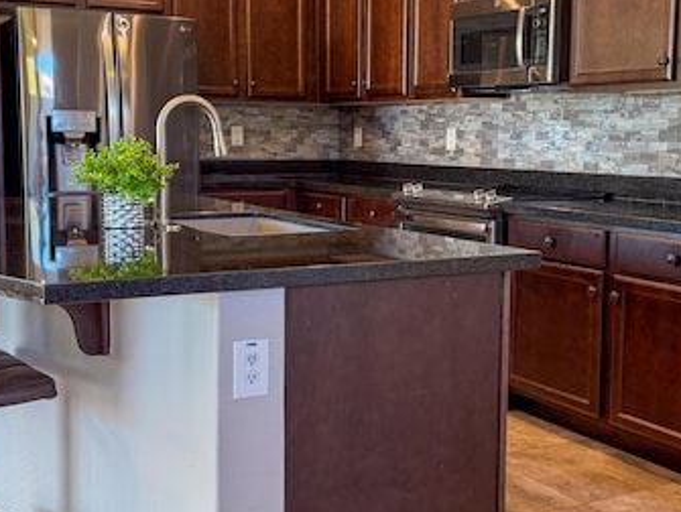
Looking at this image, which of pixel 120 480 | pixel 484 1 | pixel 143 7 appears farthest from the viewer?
pixel 143 7

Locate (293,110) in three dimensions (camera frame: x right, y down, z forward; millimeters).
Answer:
(-294, -914, 6053)

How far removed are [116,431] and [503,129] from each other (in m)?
3.12

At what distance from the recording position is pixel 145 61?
4778 mm

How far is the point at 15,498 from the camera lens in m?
2.58

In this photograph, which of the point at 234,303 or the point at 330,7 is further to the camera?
the point at 330,7

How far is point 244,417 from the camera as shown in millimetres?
1919

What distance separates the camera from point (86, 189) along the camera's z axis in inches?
173

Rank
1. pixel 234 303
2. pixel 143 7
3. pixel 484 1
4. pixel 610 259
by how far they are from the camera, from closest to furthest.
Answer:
1. pixel 234 303
2. pixel 610 259
3. pixel 484 1
4. pixel 143 7

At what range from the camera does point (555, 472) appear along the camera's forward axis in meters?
3.34

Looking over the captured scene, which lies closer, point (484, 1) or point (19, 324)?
point (19, 324)

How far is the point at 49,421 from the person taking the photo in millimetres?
2425

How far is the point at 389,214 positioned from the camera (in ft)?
15.3

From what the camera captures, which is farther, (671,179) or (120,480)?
(671,179)

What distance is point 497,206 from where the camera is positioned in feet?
12.7

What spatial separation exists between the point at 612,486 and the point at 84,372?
6.03 feet

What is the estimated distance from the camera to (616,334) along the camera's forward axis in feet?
11.2

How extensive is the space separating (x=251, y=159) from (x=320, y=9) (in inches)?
39.3

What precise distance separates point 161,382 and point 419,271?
0.60 metres

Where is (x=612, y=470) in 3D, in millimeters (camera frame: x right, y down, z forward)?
(944, 743, 3374)

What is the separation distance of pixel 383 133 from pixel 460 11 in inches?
57.9

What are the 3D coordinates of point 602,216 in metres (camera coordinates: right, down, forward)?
(0.93, -0.14, 3.42)

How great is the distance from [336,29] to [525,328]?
2.45 m
